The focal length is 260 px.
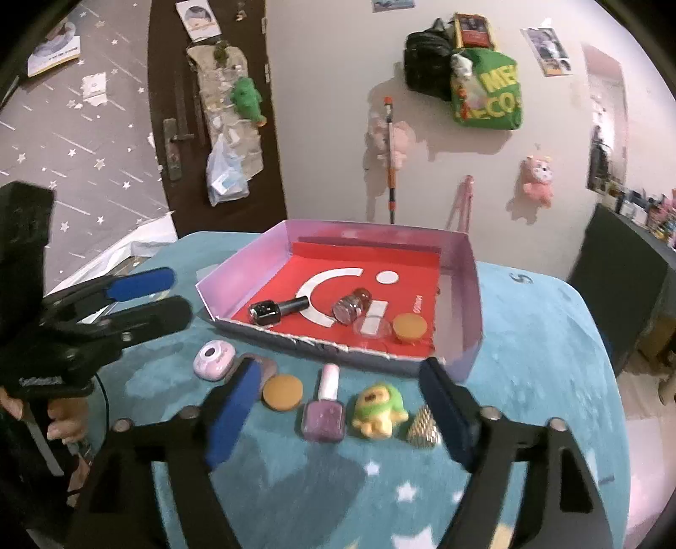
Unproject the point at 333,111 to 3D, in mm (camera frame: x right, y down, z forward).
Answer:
(-28, -948, 1113)

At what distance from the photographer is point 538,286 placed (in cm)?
33.5

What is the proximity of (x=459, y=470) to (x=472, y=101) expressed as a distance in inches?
46.12

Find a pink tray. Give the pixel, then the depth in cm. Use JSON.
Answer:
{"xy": [249, 262], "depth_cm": 37.4}

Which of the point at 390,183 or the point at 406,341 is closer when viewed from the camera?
the point at 406,341

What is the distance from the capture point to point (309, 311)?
33.7cm

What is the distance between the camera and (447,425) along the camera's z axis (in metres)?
0.07

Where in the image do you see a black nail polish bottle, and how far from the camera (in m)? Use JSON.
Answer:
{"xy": [275, 311], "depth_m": 0.307}

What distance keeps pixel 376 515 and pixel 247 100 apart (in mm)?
1346

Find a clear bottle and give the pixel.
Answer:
(353, 306)

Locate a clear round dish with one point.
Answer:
[372,327]

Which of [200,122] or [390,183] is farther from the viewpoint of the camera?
[390,183]

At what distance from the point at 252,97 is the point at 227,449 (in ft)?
4.26

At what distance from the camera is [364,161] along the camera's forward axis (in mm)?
1225

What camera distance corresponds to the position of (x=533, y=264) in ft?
3.77

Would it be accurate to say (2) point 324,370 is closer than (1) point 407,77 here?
Yes

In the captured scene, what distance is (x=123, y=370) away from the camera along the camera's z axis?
0.841 ft

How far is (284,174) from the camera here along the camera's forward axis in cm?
143.6

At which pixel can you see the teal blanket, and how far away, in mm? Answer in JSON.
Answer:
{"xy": [528, 359], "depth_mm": 229}

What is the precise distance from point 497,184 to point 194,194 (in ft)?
4.57

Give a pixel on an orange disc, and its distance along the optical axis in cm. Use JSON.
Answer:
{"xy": [410, 327], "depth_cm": 27.0}

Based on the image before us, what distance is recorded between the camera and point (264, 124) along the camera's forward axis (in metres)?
1.07

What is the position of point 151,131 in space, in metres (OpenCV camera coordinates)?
(-0.629, -0.543, 0.568)
